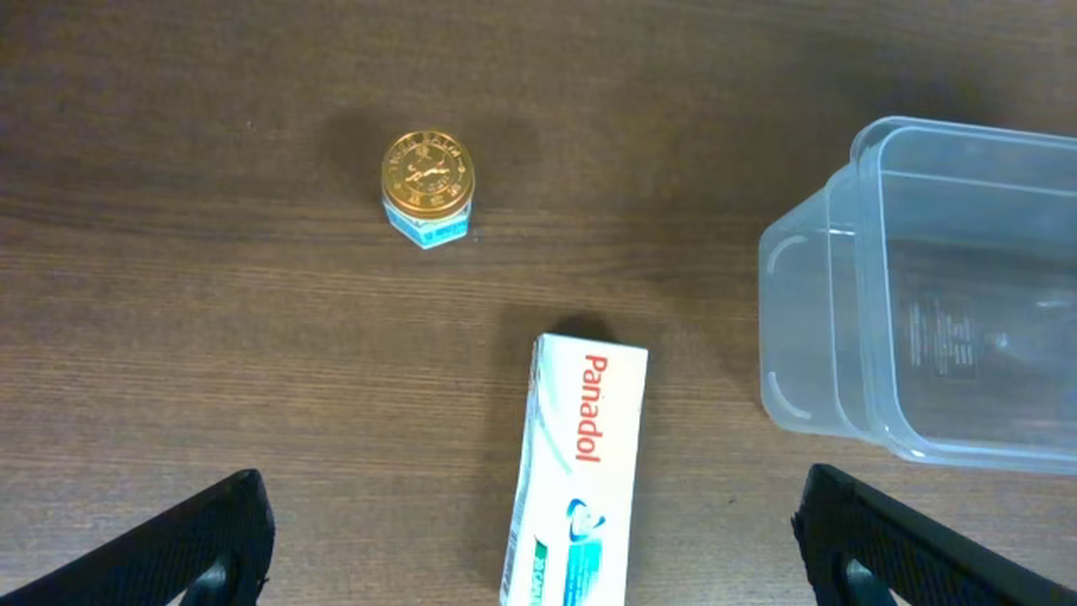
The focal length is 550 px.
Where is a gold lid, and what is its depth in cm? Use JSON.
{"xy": [428, 169], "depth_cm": 23.5}
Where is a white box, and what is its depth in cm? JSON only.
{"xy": [566, 558], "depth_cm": 23.0}
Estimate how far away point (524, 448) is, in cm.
24.9
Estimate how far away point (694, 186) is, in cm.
30.9
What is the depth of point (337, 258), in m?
0.27
